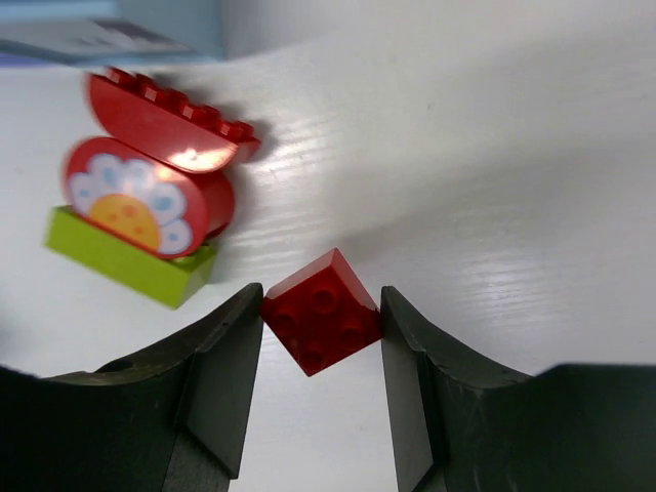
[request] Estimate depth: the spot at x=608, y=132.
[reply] It's roughly 16.3cm from the lens.
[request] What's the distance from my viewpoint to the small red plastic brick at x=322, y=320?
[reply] Maybe 13.2cm.
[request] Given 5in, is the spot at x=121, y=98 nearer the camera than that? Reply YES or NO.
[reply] NO
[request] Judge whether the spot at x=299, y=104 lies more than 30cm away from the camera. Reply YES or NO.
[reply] NO
